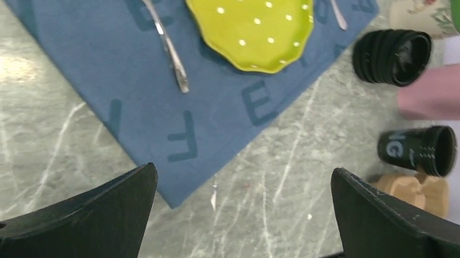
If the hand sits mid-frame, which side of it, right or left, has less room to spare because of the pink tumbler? right
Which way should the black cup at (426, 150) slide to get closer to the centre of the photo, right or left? left
